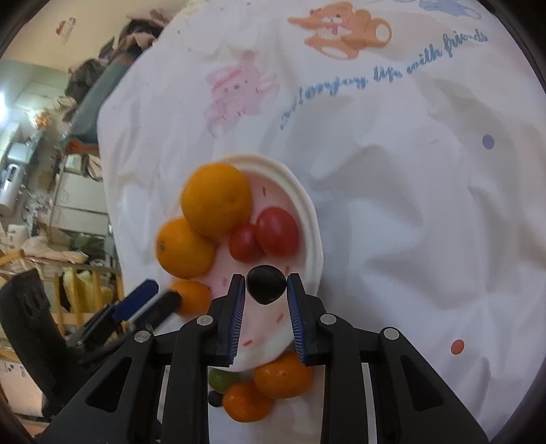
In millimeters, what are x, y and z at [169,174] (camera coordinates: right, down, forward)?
(-134, -74, 266)

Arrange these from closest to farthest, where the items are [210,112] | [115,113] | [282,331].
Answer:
[282,331] → [210,112] → [115,113]

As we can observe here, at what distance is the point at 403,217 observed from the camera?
0.105 metres

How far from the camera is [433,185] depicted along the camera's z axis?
96 millimetres

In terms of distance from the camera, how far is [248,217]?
0.593 ft

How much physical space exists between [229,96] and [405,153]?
222mm

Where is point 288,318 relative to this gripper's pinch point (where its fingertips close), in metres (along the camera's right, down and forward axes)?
(0.015, 0.027, 0.008)

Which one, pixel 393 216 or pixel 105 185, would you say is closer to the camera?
pixel 393 216

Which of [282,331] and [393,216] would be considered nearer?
[393,216]

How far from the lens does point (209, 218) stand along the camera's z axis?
0.542 ft

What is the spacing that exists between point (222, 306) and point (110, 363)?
58mm

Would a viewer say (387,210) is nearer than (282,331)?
Yes

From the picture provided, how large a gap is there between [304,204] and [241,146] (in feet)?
0.354

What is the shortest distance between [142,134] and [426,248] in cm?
47.3

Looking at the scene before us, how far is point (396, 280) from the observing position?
102mm

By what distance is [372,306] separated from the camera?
10.8 centimetres

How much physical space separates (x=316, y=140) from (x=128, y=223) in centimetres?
32.3

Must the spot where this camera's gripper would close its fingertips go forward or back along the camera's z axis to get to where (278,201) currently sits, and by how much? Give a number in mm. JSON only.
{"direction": "forward", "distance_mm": 40}

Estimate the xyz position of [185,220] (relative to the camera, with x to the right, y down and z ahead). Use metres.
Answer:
(-0.076, -0.006, 0.192)

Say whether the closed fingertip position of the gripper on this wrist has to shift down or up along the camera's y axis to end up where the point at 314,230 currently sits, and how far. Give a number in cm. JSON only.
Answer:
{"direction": "up", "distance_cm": 3.5}

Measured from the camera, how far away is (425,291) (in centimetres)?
9.3

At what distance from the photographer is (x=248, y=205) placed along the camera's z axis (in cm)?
17.7

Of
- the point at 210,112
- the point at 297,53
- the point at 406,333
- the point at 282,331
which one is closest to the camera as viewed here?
the point at 406,333

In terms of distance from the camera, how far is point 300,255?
0.149 m

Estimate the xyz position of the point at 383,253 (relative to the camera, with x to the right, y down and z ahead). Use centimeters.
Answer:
(7.0, 1.5, 10.9)

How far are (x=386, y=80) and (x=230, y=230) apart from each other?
19.0 cm

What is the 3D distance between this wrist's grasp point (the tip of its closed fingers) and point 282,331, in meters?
0.038
